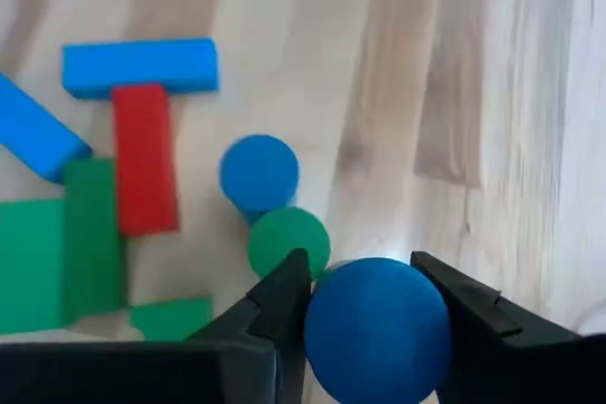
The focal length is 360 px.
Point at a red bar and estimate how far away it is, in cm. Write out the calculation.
Position in the image: (144, 141)
Opposite edges: (138, 85), (149, 234)
Apparent size = √((149 − 138)² + (234 − 85)²) = 149 px
True size ≈ 7.7 cm
Depth = focal length × true size / apparent size = 360 × 7.7 / 149 = 18.6 cm
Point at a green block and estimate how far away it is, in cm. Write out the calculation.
Position in the image: (168, 320)
Opposite edges: (133, 325), (212, 316)
Apparent size = √((212 − 133)² + (325 − 316)²) = 80 px
True size ≈ 3.2 cm
Depth = focal length × true size / apparent size = 360 × 3.2 / 80 = 14.4 cm
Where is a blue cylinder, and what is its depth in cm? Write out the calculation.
Position in the image: (378, 338)
Opposite edges: (304, 331), (449, 331)
Apparent size = 449 − 304 = 145 px
True size ≈ 2.9 cm
Depth = focal length × true size / apparent size = 360 × 2.9 / 145 = 7.2 cm
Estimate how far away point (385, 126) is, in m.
0.207
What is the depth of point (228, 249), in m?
0.186
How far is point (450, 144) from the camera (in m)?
0.209
